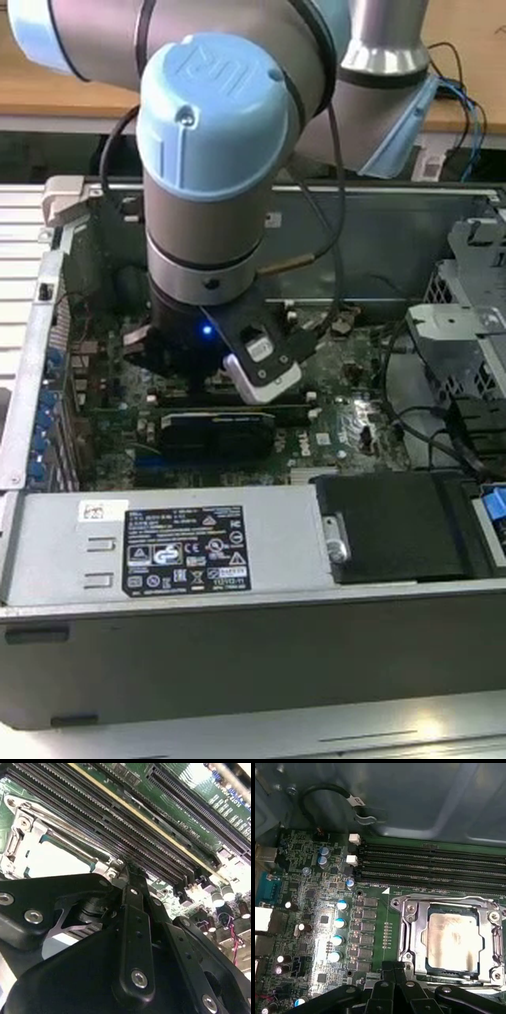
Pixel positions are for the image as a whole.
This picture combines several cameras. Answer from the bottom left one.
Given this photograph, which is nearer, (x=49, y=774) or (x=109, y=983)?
(x=109, y=983)

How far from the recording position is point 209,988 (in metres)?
0.07

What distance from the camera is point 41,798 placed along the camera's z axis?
124 mm

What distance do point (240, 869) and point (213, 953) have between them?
0.07m

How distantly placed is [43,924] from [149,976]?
39 millimetres

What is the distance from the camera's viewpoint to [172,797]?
0.11 meters

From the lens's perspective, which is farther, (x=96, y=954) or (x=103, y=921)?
(x=103, y=921)

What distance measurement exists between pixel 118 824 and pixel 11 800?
0.231 ft

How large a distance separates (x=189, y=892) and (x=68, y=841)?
9.0 cm

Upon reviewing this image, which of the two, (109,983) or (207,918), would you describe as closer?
(109,983)

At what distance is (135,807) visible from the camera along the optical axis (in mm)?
122

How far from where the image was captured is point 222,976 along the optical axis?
9.2cm

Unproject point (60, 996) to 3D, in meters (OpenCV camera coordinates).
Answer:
(-0.017, 0.029, 0.054)

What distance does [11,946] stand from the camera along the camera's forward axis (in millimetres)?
67

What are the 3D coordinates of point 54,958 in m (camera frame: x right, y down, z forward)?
(-0.022, 0.022, 0.064)

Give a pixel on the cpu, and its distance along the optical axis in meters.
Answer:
[57, 859], 0.148 meters

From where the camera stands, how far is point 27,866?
0.16m

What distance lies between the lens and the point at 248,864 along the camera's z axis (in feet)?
0.47
